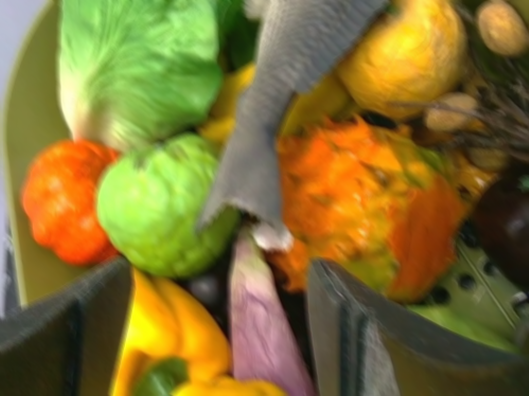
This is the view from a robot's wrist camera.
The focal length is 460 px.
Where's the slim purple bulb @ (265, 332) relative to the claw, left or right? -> Measured against the claw, the slim purple bulb @ (265, 332) lies right.
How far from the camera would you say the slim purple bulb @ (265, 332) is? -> The slim purple bulb @ (265, 332) has a depth from the camera of 21.0 cm.
